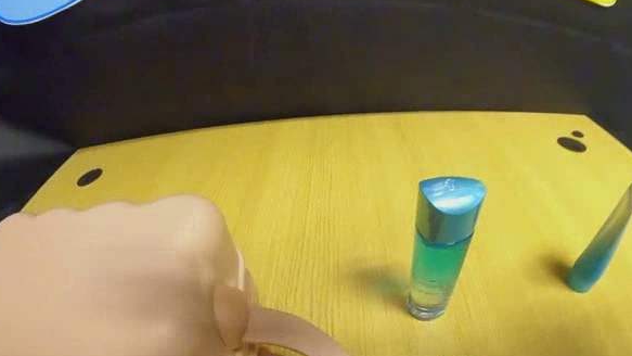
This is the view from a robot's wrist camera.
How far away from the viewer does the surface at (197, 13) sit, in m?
Approximately 0.44 m.
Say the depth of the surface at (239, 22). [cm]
Estimated at 46 cm.
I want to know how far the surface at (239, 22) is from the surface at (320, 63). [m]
Just about 0.15 m.
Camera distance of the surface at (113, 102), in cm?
56 cm, roughly.
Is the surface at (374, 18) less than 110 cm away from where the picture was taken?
yes
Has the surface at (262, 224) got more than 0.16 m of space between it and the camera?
yes
